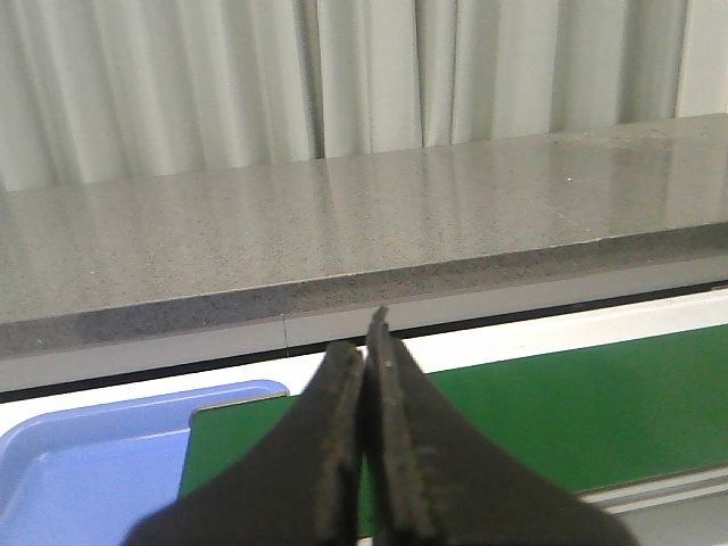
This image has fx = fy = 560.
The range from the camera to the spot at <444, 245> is sixty-eight centimetres.
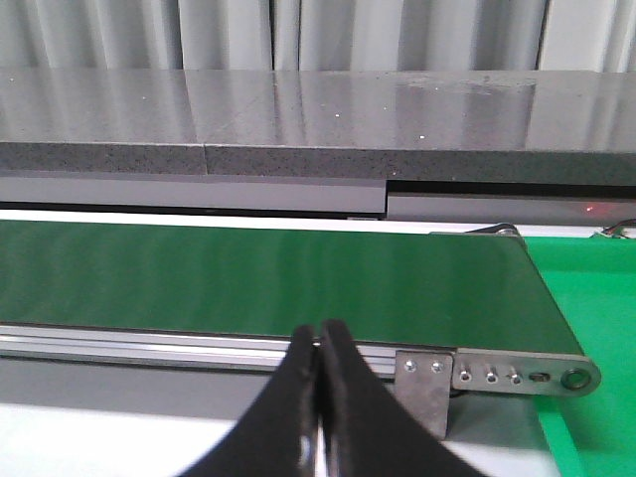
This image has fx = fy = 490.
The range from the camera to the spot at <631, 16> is one hundred one centimetres.
